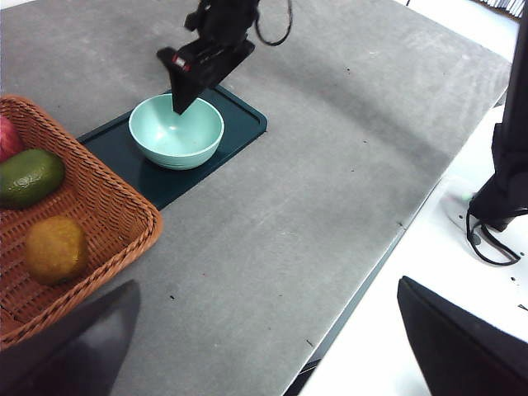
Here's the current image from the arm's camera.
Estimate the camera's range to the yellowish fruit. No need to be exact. about 37 centimetres
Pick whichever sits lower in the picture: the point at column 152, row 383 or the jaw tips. the point at column 152, row 383
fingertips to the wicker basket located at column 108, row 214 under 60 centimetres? yes
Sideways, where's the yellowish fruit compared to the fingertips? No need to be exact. left 21 centimetres
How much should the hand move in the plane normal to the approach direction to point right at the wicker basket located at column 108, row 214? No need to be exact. left 19 centimetres / down 10 centimetres
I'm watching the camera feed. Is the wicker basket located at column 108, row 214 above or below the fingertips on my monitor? above
